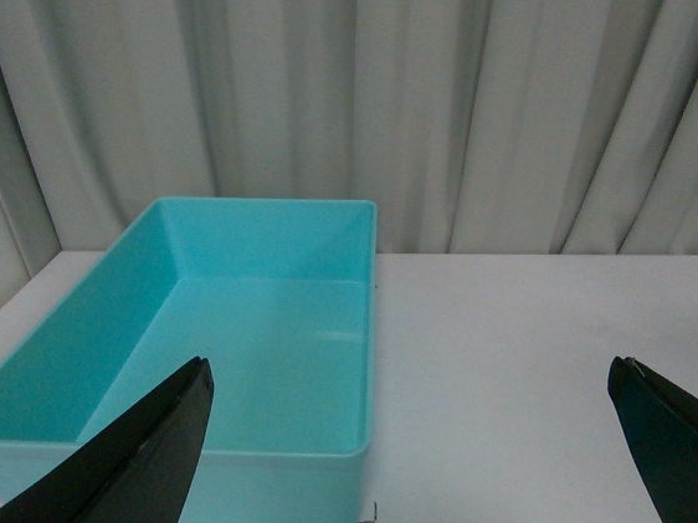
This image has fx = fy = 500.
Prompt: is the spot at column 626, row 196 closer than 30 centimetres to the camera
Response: no

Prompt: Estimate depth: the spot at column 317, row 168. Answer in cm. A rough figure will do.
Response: It's roughly 58 centimetres from the lens.

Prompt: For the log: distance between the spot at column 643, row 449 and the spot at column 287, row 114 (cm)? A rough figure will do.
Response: Approximately 50 centimetres.

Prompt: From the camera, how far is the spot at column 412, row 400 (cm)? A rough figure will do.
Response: It's about 43 centimetres away.

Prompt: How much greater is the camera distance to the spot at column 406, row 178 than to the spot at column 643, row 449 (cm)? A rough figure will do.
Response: Estimated 50 centimetres.

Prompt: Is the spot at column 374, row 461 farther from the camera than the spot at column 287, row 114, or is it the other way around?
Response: The farther one is the spot at column 287, row 114.

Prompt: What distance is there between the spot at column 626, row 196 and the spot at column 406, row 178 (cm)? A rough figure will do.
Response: Roughly 27 centimetres in a straight line.

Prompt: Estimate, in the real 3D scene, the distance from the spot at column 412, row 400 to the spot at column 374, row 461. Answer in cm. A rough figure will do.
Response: 7 centimetres

